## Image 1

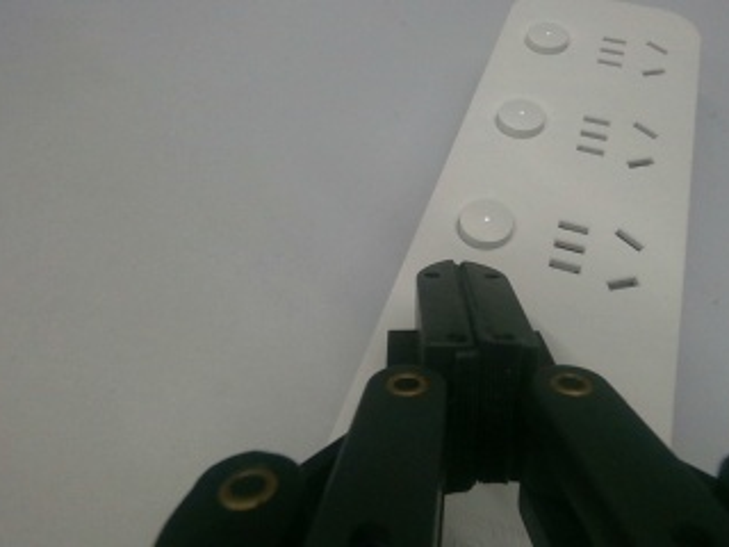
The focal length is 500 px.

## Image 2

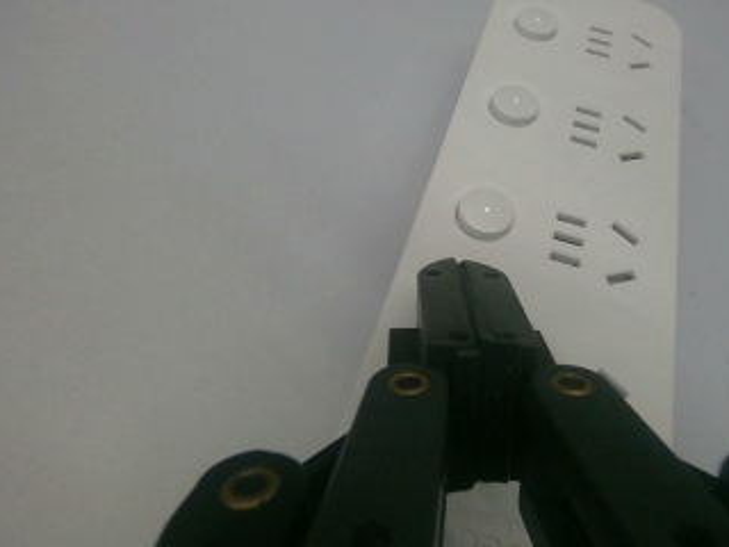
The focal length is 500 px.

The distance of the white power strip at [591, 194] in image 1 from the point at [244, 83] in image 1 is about 0.155 m.
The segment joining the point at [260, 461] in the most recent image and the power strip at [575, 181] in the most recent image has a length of 0.115 m.
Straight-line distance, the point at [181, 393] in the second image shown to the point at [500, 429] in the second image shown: 0.092 m.
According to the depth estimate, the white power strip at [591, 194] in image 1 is 0.136 m from the camera.
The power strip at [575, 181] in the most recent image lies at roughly 0.136 m from the camera.
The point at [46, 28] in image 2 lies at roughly 0.207 m from the camera.
